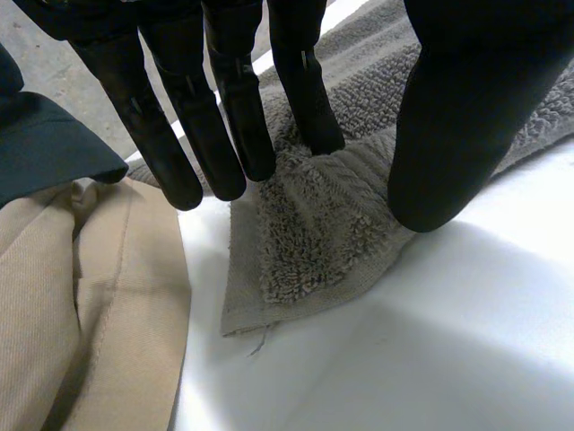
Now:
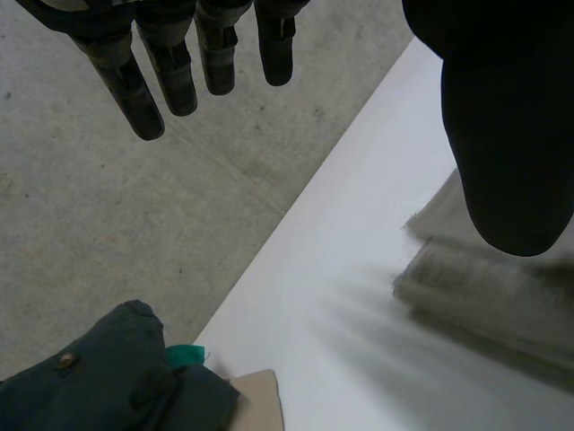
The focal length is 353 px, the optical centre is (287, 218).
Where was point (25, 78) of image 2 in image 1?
out of view
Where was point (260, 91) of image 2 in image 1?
out of view
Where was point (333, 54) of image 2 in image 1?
out of view
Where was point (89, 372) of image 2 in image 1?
out of view
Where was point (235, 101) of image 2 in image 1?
out of view
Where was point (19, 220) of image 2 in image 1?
out of view
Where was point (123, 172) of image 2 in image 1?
out of view
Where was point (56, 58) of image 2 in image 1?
out of view
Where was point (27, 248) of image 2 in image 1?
out of view
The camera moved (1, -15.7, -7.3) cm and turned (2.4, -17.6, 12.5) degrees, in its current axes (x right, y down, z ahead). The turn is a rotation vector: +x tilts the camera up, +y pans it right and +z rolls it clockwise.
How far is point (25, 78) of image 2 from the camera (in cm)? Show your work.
Same point in image 1: out of view, so can't triangulate
Estimated depth ≈ 56.1 cm
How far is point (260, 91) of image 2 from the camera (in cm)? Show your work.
Same point in image 1: out of view, so can't triangulate
Estimated depth ≈ 69.4 cm
